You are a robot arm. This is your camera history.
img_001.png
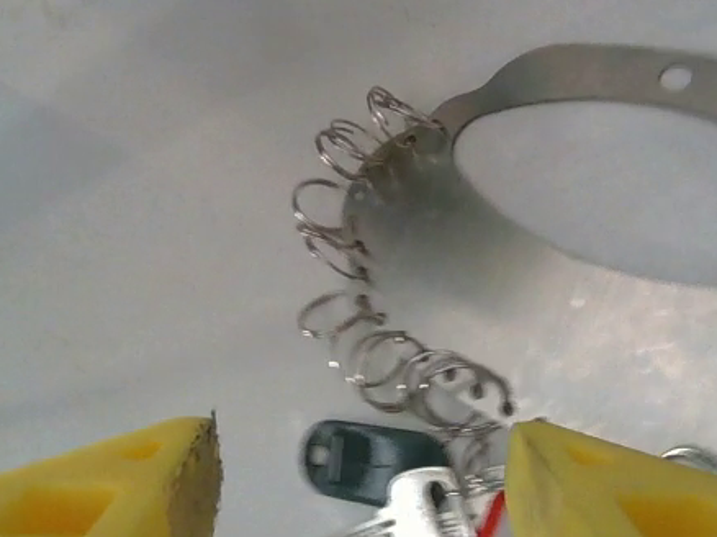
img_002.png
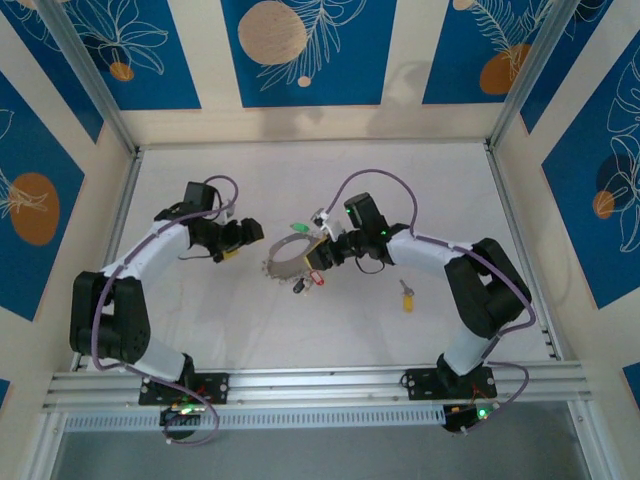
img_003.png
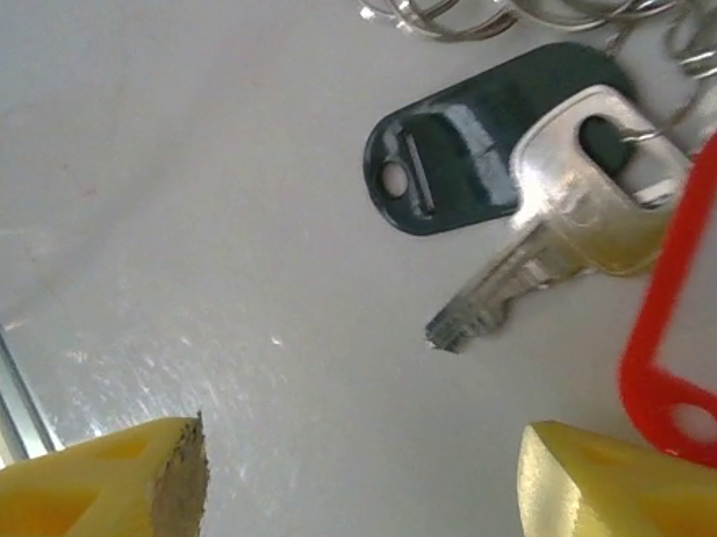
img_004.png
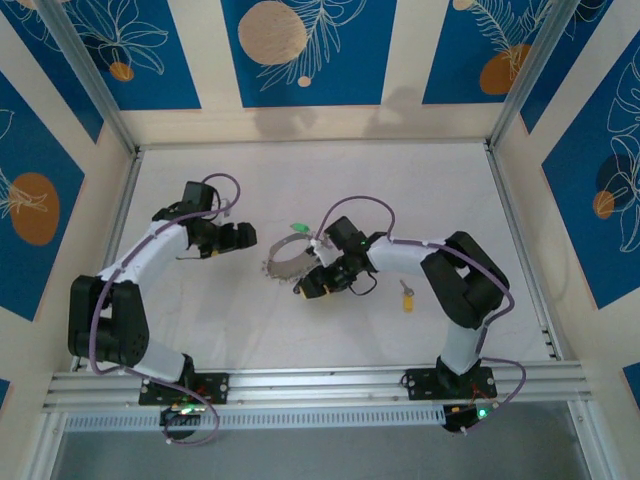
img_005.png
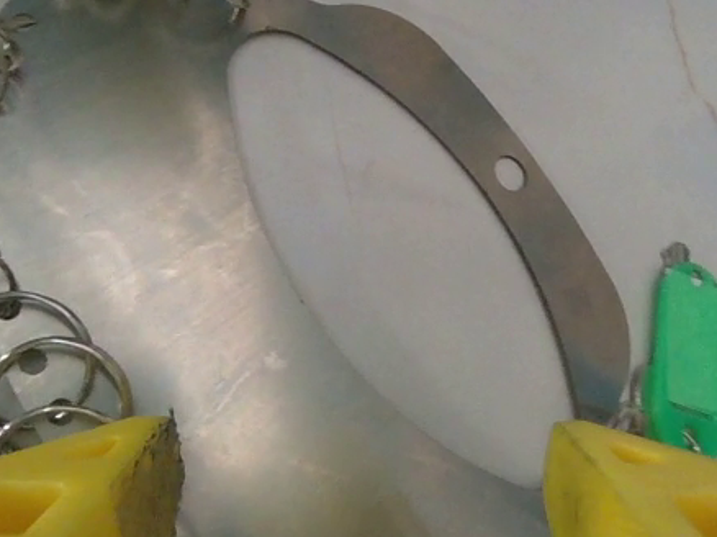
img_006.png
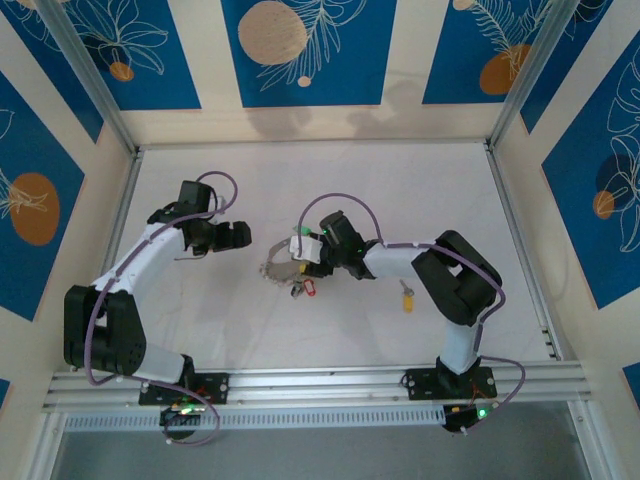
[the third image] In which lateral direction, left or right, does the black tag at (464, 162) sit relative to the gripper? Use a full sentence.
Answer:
To reach the black tag at (464, 162), the hand has to go right.
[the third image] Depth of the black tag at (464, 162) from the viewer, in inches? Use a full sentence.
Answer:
The black tag at (464, 162) lies at roughly 4.0 inches from the camera.
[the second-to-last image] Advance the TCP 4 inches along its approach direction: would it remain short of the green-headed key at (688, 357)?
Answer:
no
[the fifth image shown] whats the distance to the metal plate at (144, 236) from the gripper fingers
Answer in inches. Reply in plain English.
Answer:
Straight-line range from the fingertips to the metal plate at (144, 236): 2.3 inches.
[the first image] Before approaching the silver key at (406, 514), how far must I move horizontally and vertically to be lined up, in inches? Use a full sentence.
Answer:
In the plane perpendicular to the gripper's axis, the tool must move to align with the silver key at (406, 514) by 0.5 inches to the right and 3.1 inches down.
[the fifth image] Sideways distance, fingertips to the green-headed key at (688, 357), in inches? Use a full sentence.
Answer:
The sideways correction needed to align the end effector with the green-headed key at (688, 357) is 3.1 inches to the right.
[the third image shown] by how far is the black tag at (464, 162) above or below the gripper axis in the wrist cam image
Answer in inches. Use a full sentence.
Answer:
The up/down offset of the black tag at (464, 162) from the tool axis, in the tool frame, is 1.4 inches up.
